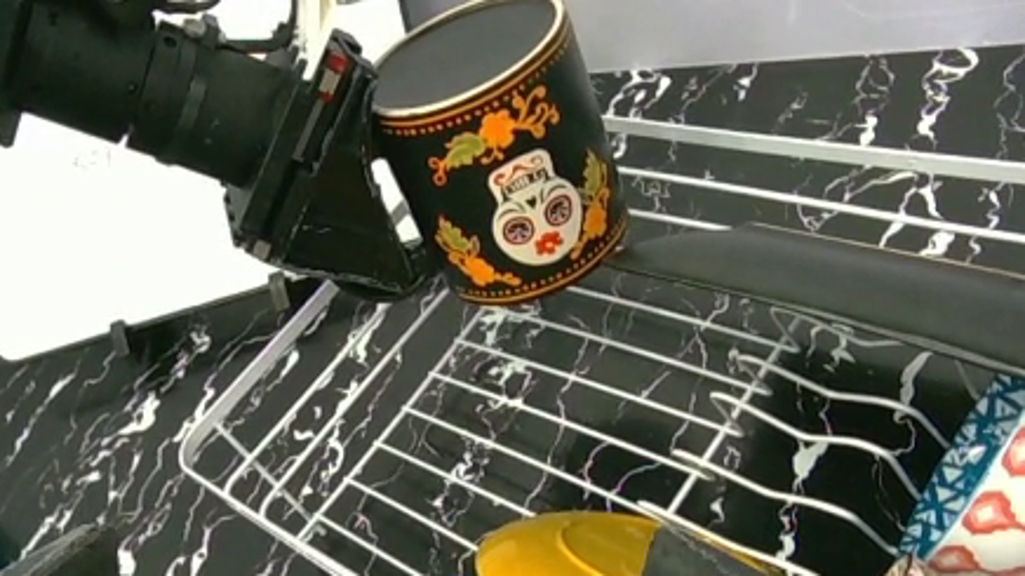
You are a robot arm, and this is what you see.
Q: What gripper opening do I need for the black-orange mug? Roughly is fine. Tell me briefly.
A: Best guess: 4 inches.
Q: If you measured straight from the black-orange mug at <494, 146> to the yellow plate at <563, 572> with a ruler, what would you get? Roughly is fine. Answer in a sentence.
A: I get 7 inches.
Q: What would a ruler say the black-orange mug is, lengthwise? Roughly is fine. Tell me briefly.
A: Somewhere around 5 inches.
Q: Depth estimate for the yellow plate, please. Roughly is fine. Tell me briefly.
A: 14 inches.
